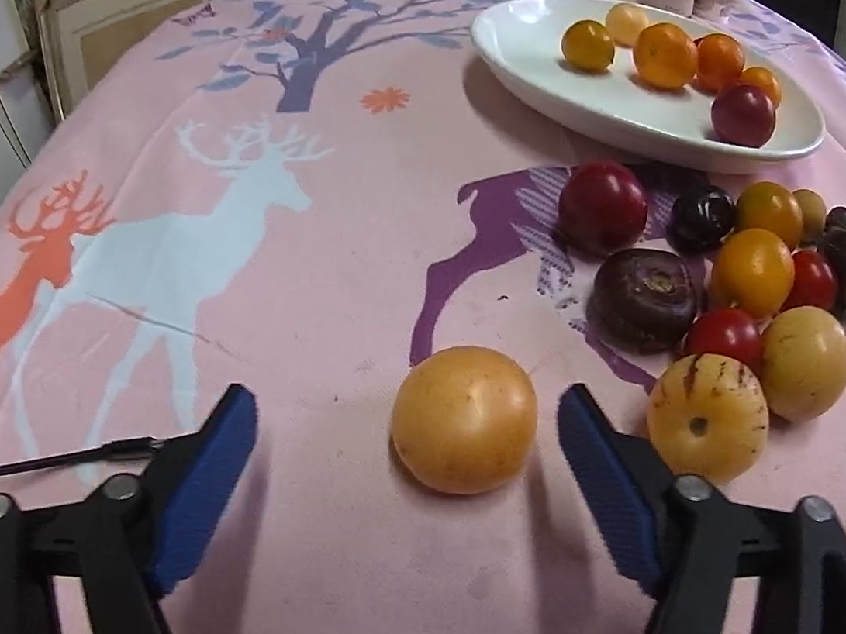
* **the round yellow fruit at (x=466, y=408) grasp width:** 0.040 m.
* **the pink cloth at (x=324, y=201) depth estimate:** 0.228 m.
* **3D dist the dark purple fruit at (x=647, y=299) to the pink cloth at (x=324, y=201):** 0.151 m.
